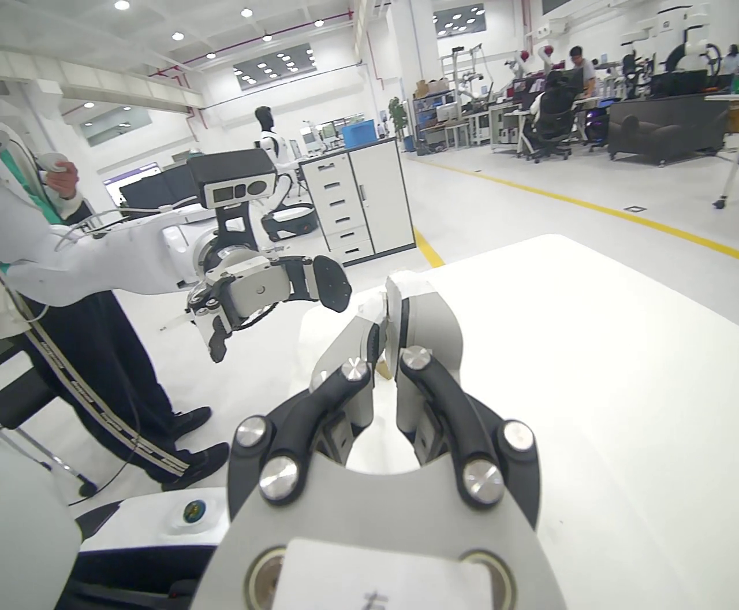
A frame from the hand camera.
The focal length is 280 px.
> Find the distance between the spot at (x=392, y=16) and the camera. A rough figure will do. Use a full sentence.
The camera sees the spot at (x=392, y=16) at a depth of 5.23 meters.
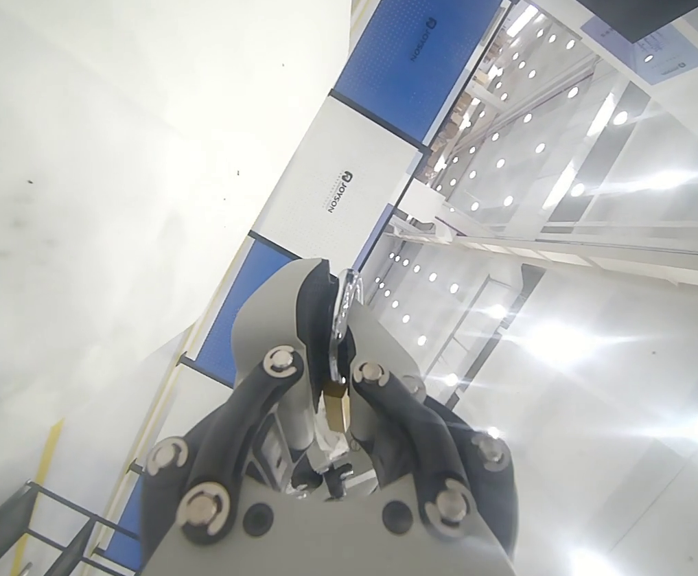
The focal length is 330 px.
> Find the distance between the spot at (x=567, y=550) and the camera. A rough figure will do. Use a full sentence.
The camera sees the spot at (x=567, y=550) at a depth of 3.71 meters.
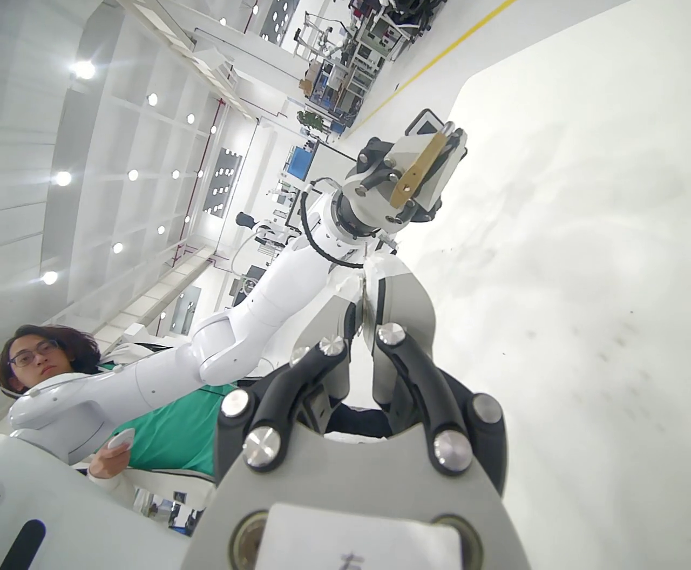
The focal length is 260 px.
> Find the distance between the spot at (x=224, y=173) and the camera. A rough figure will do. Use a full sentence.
The camera sees the spot at (x=224, y=173) at a depth of 6.87 meters.
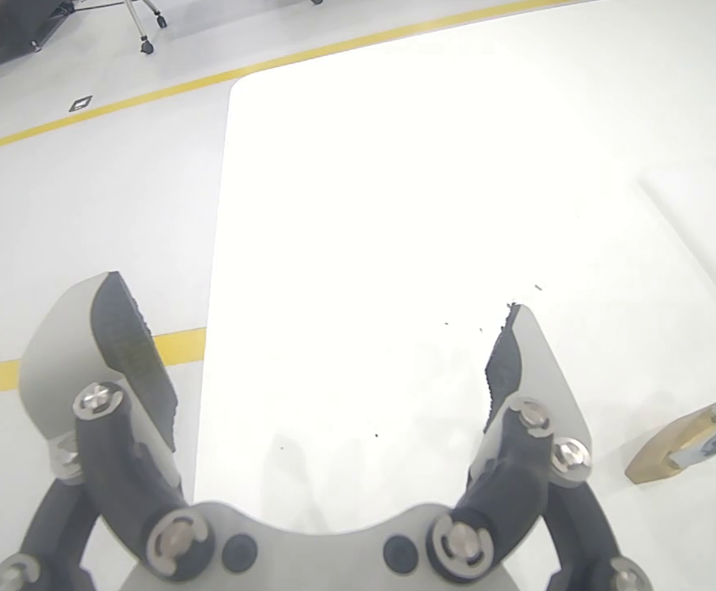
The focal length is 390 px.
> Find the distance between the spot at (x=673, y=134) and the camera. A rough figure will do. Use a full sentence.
The camera sees the spot at (x=673, y=134) at a depth of 0.31 meters.
